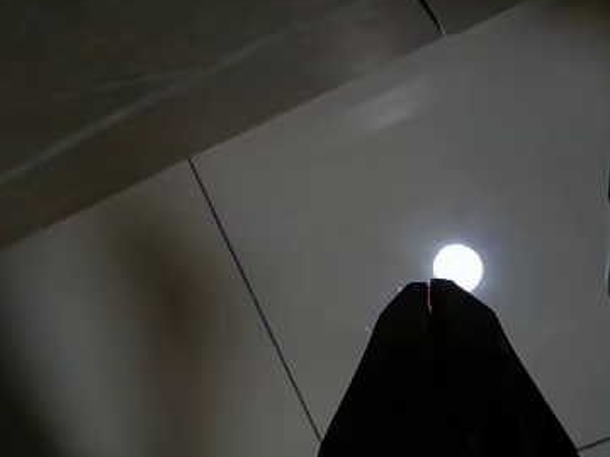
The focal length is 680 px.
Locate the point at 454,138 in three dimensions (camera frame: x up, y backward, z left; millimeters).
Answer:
(81, -601, -135)

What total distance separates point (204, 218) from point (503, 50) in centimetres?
32.8

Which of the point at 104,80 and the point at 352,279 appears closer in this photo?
the point at 104,80

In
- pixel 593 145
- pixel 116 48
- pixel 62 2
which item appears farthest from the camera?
pixel 593 145

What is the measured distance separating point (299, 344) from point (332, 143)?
0.20 meters

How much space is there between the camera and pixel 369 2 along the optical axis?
31.0 centimetres

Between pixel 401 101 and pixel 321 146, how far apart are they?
8.7cm

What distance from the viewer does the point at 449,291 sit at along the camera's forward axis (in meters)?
0.09

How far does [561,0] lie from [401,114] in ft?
0.55

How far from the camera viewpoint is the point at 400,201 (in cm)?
62.8

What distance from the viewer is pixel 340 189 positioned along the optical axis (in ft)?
2.11

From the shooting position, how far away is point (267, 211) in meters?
0.67

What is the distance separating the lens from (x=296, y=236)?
0.67 m

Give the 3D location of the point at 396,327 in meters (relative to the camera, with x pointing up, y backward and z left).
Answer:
(-0.013, -0.090, -0.012)

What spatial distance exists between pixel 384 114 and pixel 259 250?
7.23 inches

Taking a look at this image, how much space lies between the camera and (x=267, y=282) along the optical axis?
2.242 feet

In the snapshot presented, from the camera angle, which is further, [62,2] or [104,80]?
[104,80]

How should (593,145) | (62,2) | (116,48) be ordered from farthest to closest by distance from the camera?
(593,145)
(116,48)
(62,2)

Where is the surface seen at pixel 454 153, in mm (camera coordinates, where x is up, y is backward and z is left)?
(68, -603, -136)

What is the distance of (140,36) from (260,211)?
43.0 cm

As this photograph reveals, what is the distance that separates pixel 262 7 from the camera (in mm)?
268

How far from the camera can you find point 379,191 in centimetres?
63.1

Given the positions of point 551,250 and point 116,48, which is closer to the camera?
point 116,48
